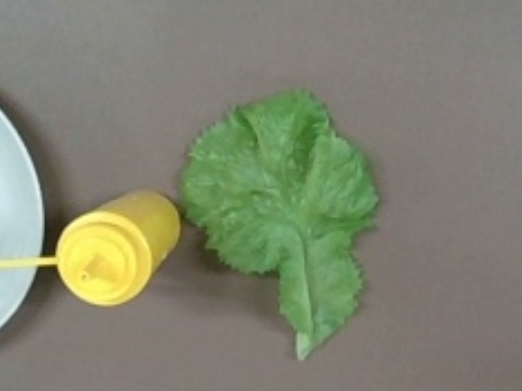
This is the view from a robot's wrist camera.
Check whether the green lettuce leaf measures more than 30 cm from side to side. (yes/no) no
